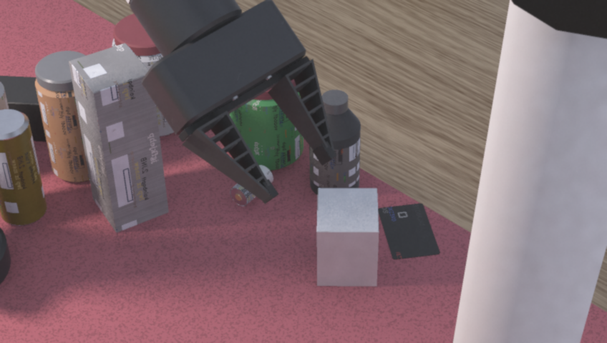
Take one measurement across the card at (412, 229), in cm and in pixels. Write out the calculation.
Real size ≈ 5.4 cm
Edge pixels: (386, 237), (430, 224)
Apparent size = √((430 - 386)² + (237 - 224)²) = 46 px
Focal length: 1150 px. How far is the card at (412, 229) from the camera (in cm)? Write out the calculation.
Depth = focal length × real size / apparent size = 1150 × 5.4 / 46 = 135.0 cm
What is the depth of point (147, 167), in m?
1.274
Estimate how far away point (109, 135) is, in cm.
122.0
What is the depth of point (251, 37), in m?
0.887
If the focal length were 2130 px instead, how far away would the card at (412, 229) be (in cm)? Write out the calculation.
Depth = focal length × real size / apparent size = 2130 × 5.4 / 46 = 250.0 cm
